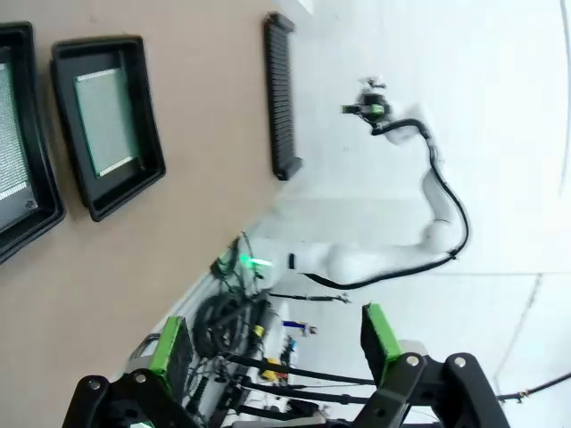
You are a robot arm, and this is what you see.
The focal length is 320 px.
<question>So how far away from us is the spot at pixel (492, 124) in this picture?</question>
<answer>around 169.5cm</answer>
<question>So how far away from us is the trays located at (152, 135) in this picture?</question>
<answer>around 38.2cm</answer>
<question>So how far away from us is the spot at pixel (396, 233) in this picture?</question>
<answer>around 209.1cm</answer>
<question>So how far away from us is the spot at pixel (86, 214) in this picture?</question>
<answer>around 31.4cm</answer>
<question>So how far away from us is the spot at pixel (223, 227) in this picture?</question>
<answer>around 64.9cm</answer>
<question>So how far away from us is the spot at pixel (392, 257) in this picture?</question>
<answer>around 102.7cm</answer>
